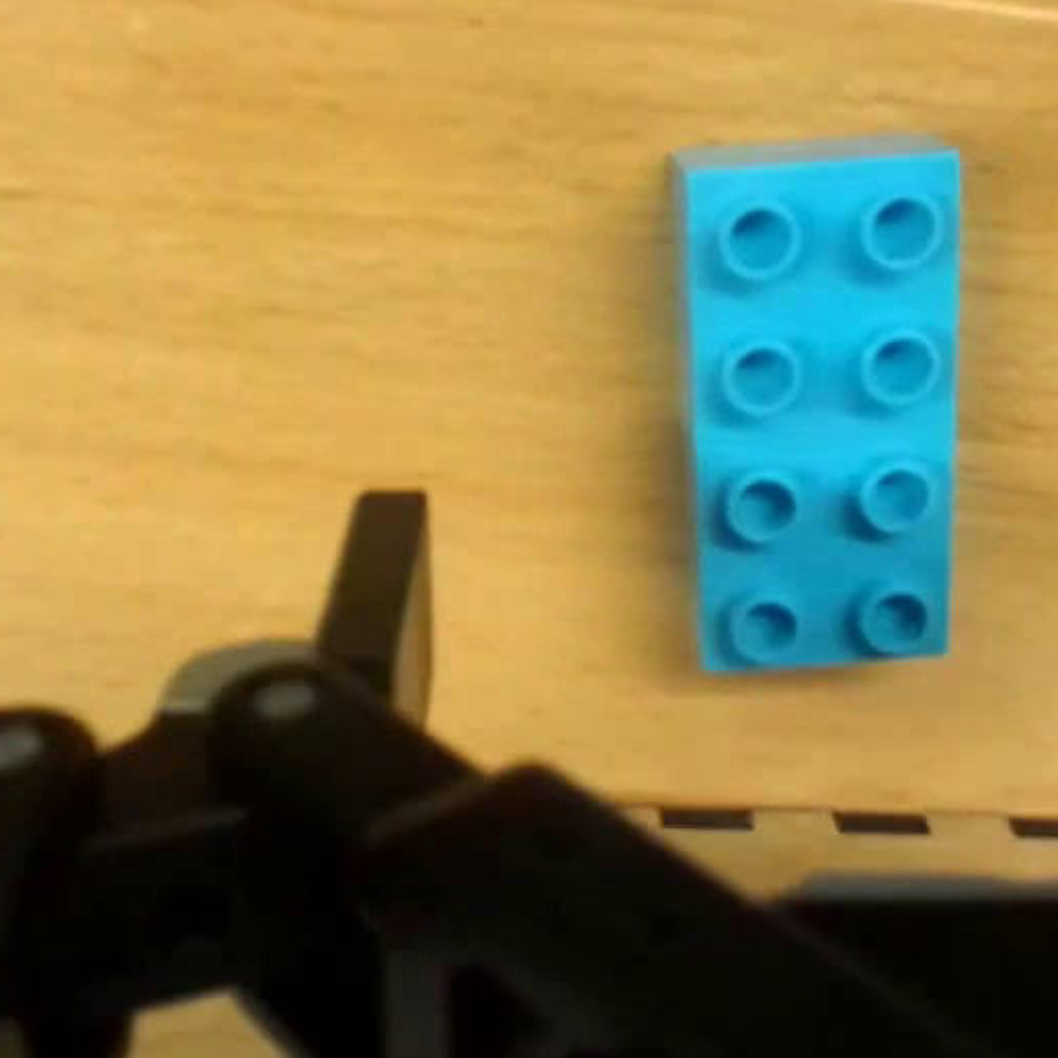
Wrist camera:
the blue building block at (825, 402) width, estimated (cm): 3.7
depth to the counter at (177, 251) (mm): 217
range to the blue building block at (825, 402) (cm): 20.8
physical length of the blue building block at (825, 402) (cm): 7.6
